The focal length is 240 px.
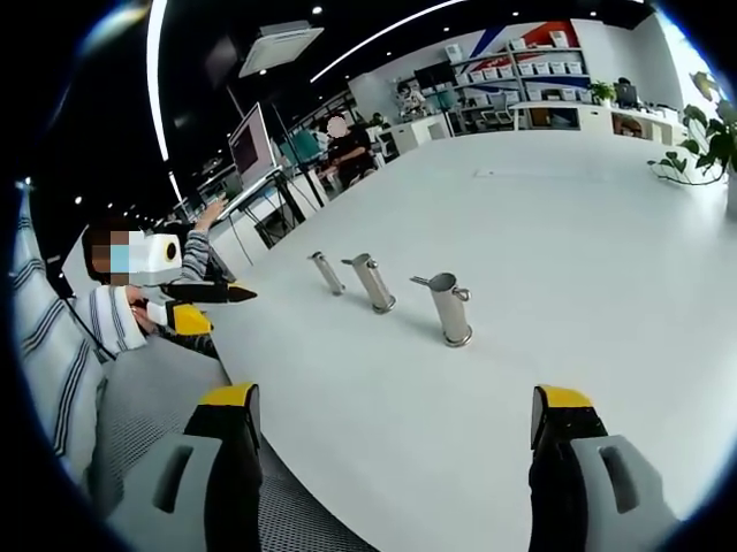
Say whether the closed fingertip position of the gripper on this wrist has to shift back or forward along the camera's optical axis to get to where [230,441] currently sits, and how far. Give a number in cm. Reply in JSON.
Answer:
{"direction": "back", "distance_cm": 6.9}

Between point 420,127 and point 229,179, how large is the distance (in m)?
3.993

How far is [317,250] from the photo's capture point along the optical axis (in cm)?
46.6

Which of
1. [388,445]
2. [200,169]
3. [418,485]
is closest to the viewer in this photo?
[418,485]

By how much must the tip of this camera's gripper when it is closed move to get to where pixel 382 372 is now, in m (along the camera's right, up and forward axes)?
(-0.006, -0.017, 0.077)

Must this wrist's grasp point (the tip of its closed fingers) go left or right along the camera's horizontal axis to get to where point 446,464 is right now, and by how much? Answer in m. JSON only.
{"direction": "right", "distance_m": 0.036}

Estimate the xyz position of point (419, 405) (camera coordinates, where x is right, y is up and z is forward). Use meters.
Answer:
(0.026, -0.093, 0.166)

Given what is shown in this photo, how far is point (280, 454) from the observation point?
0.534 feet

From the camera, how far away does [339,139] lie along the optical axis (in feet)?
6.800

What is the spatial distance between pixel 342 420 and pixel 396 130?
12.272 feet

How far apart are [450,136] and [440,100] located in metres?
0.661

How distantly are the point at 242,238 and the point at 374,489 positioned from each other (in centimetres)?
202.7

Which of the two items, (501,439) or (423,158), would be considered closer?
(501,439)

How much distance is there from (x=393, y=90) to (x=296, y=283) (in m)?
5.971

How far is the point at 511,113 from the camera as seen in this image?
324.5 centimetres

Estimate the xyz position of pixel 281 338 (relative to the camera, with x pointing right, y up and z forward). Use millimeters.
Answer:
(-134, -75, 291)

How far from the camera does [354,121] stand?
5105mm

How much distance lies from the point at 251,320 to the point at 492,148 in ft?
2.496

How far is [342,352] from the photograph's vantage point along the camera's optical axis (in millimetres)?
237

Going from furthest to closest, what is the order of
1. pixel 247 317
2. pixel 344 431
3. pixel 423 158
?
1. pixel 423 158
2. pixel 247 317
3. pixel 344 431

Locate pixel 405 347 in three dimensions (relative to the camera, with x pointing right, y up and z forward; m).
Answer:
(0.019, -0.060, 0.214)

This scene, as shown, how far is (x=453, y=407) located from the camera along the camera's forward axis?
6.08 inches

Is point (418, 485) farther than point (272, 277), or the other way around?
point (272, 277)

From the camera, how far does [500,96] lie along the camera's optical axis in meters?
3.377

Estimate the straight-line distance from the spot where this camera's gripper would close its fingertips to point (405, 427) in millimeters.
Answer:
55

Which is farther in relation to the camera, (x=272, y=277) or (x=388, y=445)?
(x=272, y=277)

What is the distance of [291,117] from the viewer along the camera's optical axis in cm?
161.1
